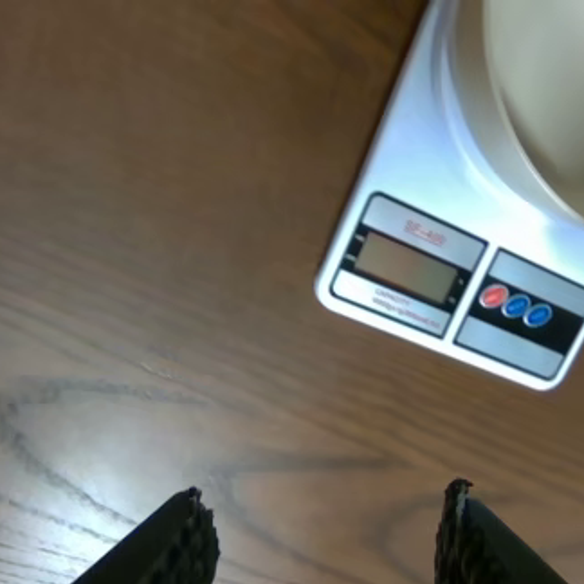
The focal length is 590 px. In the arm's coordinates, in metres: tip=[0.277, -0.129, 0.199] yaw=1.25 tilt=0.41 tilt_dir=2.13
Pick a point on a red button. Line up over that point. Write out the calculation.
Red button: pixel (492, 296)
Where the gripper would land: (218, 334)
Gap right in the picture ~ 0.140 m
Gap up in the picture ~ 0.019 m
Picture right, in the arm's axes = (cos(yaw), sin(yaw)) = (cos(1.25), sin(1.25)) = (0.315, 0.949)
Picture up, in the arm's axes = (-sin(yaw), cos(yaw)) = (-0.949, 0.315)
Move = gap right * picture right + gap up * picture up = 0.140 * (0.315, 0.949) + 0.019 * (-0.949, 0.315) = (0.026, 0.139) m
Target = tip + move = (0.277, -0.129) + (0.026, 0.139) = (0.303, 0.010) m
Distance to move = sqrt(0.026**2 + 0.139**2) = 0.141 m
Lined up before the move (within 0.02 m)? 0.141 >= 0.02, so no
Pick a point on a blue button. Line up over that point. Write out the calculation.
Blue button: pixel (539, 314)
Where the gripper would land: (218, 334)
Gap right in the picture ~ 0.168 m
Gap up in the picture ~ 0.009 m
Picture right, in the arm's axes = (cos(yaw), sin(yaw)) = (cos(1.25), sin(1.25)) = (0.315, 0.949)
Picture up, in the arm's axes = (-sin(yaw), cos(yaw)) = (-0.949, 0.315)
Move = gap right * picture right + gap up * picture up = 0.168 * (0.315, 0.949) + 0.009 * (-0.949, 0.315) = (0.044, 0.162) m
Target = tip + move = (0.277, -0.129) + (0.044, 0.162) = (0.321, 0.033) m
Distance to move = sqrt(0.044**2 + 0.162**2) = 0.168 m
Lined up before the move (within 0.02 m)? 0.168 >= 0.02, so no
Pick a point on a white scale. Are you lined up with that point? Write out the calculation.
White scale: pixel (456, 269)
Where the gripper would land: (218, 334)
Gap right in the picture ~ 0.119 m
Gap up in the picture ~ 0.033 m
Picture right, in the arm's axes = (cos(yaw), sin(yaw)) = (cos(1.25), sin(1.25)) = (0.315, 0.949)
Picture up, in the arm's axes = (-sin(yaw), cos(yaw)) = (-0.949, 0.315)
Move = gap right * picture right + gap up * picture up = 0.119 * (0.315, 0.949) + 0.033 * (-0.949, 0.315) = (0.006, 0.123) m
Target = tip + move = (0.277, -0.129) + (0.006, 0.123) = (0.283, -0.006) m
Distance to move = sqrt(0.006**2 + 0.123**2) = 0.123 m
Lined up (within 0.02 m)? 0.123 >= 0.02, so no
